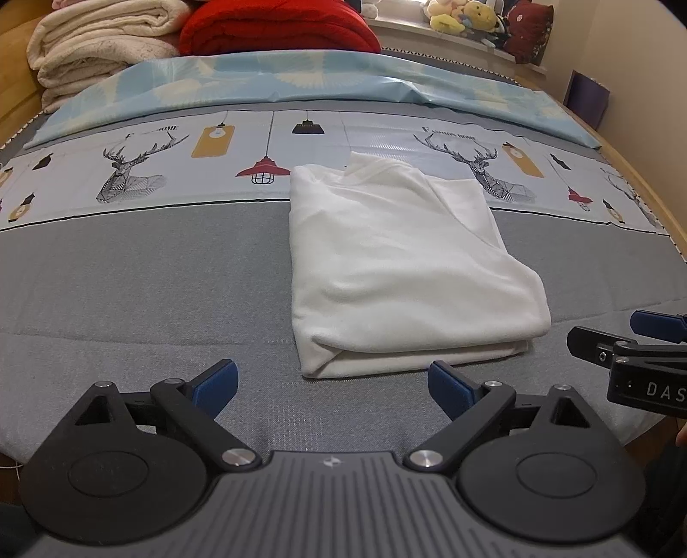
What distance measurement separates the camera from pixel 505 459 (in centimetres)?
5.5

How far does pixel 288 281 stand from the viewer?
0.31 meters

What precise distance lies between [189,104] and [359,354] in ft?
2.18

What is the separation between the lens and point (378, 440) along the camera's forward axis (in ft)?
0.74

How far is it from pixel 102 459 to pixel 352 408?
210mm

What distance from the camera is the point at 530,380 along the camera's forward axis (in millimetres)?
263

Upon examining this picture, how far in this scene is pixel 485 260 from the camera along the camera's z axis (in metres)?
0.30

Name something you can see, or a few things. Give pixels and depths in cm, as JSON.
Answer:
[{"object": "grey bed", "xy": [128, 283], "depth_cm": 29.5}, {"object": "folded white soft cotton garment", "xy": [403, 266], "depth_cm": 27.9}, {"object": "spread sheet", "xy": [300, 81], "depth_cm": 64.2}]

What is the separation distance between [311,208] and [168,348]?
0.19 metres

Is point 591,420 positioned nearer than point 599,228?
Yes

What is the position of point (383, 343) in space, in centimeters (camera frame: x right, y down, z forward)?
(3.7, 4.4, 24.9)

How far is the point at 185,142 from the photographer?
19.03 inches

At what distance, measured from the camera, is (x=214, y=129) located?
0.51 meters

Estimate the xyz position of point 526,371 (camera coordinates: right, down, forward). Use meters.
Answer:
(0.188, 0.083, 0.269)

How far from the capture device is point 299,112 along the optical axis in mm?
583

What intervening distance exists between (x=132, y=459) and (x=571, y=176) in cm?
84.7

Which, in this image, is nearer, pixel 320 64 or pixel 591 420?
pixel 591 420

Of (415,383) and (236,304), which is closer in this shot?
(415,383)
